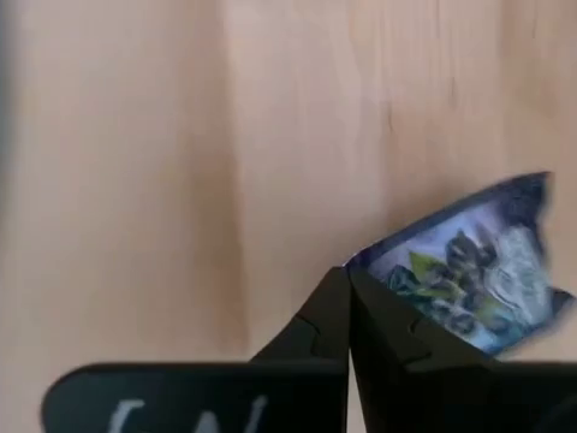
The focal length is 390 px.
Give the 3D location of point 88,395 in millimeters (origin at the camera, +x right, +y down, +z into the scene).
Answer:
(-18, 16, 35)

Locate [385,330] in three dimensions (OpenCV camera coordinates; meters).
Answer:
(0.017, 0.020, 0.069)

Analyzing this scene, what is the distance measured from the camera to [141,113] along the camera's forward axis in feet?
0.35

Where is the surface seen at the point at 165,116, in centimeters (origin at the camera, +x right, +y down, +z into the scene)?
(-3.3, -2.7, 10.8)

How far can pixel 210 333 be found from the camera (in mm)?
115

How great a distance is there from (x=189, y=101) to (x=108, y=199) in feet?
0.11

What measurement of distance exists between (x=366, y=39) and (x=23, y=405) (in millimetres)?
141

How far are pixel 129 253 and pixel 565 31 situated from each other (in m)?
0.17

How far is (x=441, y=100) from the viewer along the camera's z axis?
12.5 centimetres

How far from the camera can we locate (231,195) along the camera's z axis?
0.11 m

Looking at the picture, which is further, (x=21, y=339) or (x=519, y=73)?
(x=519, y=73)

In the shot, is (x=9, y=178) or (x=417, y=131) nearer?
(x=9, y=178)

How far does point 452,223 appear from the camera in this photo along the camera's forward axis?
121 millimetres

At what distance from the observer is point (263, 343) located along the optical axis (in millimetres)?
118

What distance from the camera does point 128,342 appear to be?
0.361 ft

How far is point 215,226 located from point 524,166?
110 millimetres

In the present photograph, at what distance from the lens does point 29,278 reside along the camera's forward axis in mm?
104

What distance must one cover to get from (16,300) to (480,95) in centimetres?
15.1

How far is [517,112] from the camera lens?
0.13m

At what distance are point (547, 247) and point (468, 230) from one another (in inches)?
1.70
